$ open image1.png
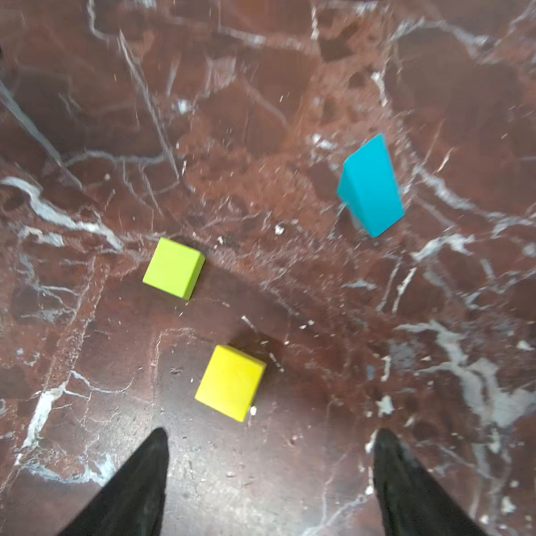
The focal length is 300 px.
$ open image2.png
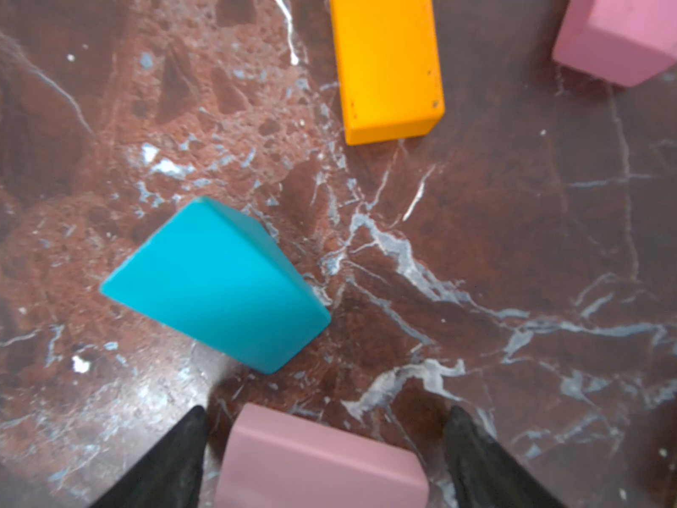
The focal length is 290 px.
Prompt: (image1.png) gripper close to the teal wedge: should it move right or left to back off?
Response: left

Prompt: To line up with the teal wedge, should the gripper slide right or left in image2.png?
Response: left

